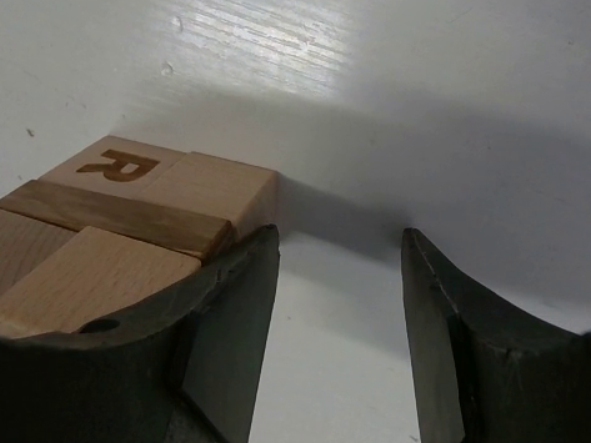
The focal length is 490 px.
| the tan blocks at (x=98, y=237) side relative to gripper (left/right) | left |
